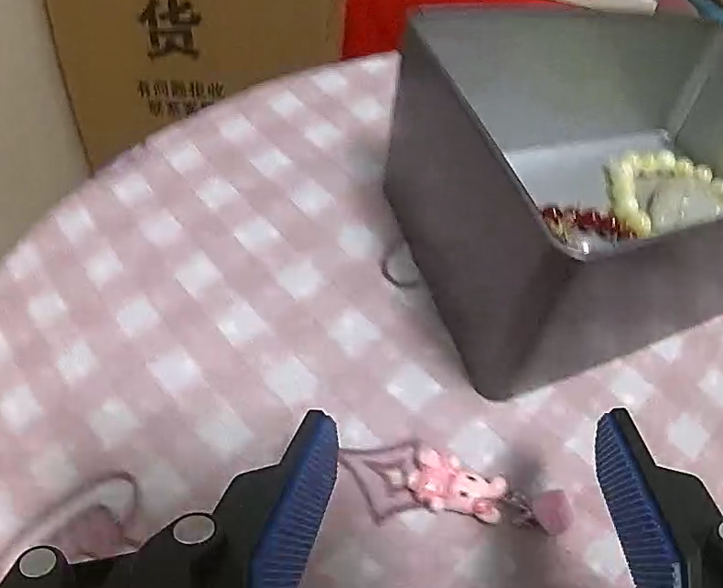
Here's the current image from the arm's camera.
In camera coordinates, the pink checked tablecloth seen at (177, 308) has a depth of 0.170 m.
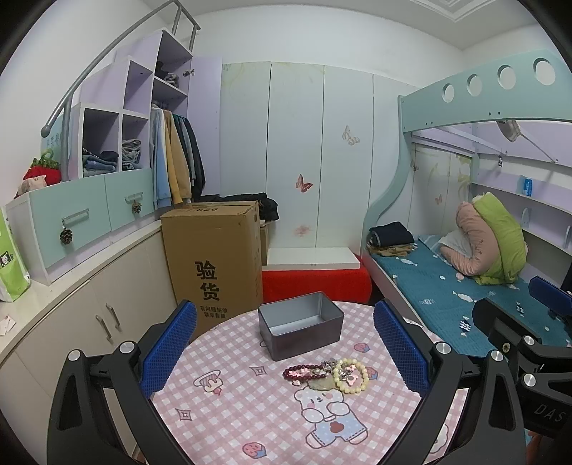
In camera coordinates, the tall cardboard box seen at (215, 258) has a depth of 0.985 m.
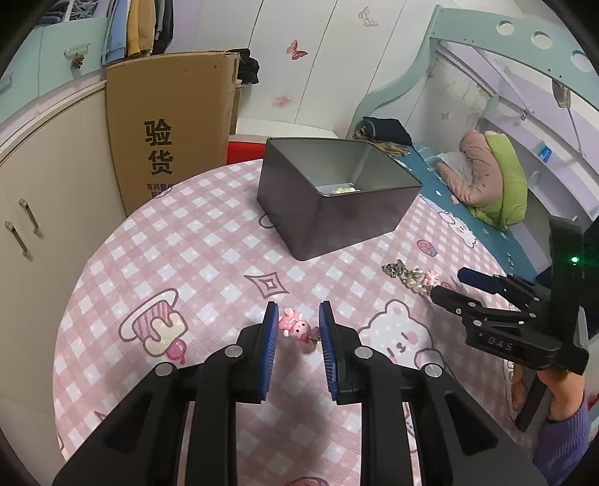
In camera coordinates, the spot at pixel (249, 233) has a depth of 0.203 m.
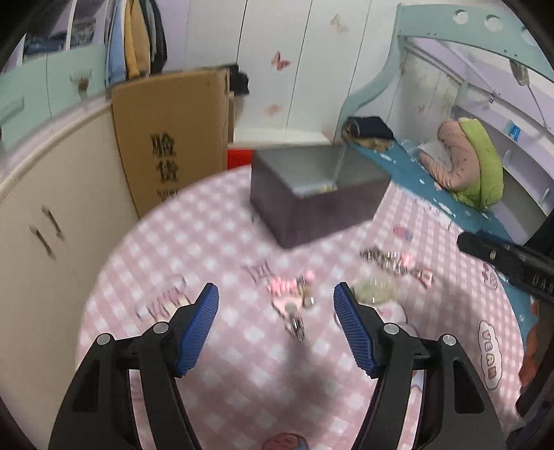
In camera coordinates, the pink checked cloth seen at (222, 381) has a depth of 0.121 m.
